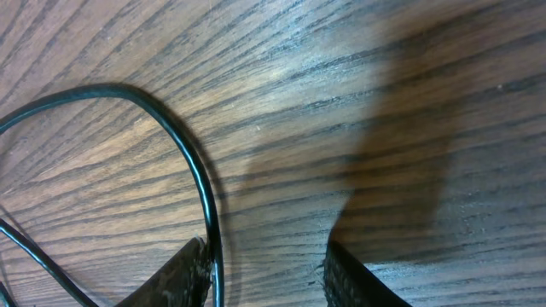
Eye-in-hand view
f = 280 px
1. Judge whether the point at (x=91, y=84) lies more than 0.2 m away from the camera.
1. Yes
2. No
2
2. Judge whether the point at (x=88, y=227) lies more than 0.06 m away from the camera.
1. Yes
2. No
1
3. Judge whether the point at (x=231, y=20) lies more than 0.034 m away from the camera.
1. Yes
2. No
1
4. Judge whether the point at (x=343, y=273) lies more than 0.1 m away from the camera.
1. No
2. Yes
1
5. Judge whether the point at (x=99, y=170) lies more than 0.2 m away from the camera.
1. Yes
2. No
2
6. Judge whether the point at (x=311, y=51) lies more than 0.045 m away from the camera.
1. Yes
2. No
1
